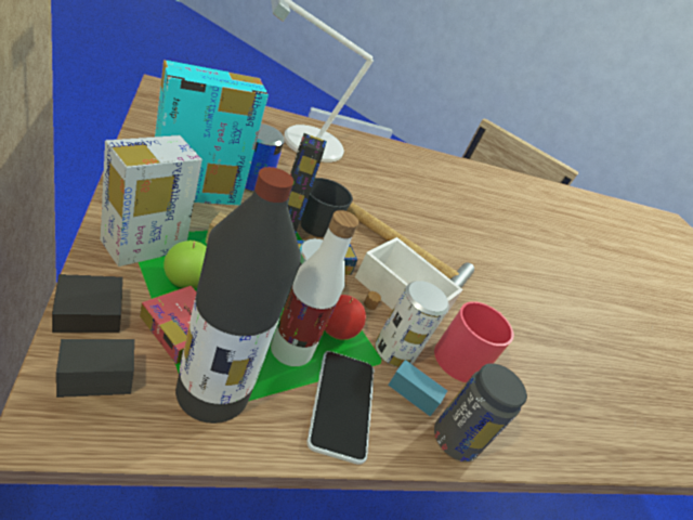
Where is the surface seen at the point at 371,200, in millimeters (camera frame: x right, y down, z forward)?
(55, -128, 1087)

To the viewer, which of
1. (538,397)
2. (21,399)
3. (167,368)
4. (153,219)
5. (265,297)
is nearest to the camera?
(265,297)

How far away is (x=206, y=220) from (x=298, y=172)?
7.42 inches

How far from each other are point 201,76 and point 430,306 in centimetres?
47.9

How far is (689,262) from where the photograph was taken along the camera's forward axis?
1430mm

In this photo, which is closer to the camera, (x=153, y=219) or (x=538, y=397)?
(x=153, y=219)

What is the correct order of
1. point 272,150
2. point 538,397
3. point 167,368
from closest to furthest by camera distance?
point 167,368 < point 538,397 < point 272,150

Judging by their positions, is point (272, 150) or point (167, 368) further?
point (272, 150)

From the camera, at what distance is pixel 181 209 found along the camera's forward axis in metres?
0.712

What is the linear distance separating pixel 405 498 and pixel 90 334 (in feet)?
4.217

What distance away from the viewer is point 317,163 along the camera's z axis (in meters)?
0.769

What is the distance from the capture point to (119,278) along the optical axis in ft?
2.117

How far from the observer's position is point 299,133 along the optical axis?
1.173m

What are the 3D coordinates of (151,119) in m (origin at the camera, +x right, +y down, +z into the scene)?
(-0.403, -0.289, 1.033)

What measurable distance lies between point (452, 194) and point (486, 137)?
884 millimetres

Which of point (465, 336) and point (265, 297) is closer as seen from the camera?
point (265, 297)

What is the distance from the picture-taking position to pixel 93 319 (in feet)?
1.961

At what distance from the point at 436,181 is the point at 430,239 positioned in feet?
0.921

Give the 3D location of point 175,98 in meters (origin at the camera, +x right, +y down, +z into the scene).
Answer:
(-0.251, -0.238, 0.738)

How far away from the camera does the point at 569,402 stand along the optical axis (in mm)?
810

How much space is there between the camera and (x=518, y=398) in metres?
0.590

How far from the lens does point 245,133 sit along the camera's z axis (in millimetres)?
817

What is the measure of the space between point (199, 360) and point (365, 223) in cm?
53.8
